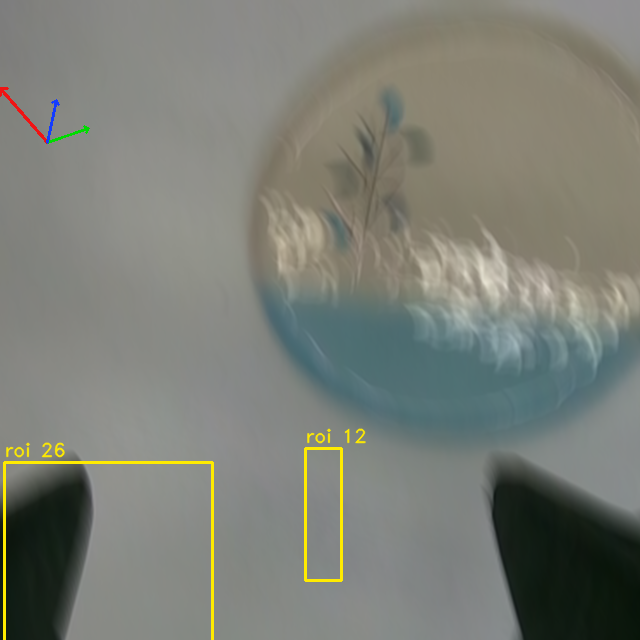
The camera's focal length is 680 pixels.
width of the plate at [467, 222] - 21cm
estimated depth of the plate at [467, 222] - 33cm
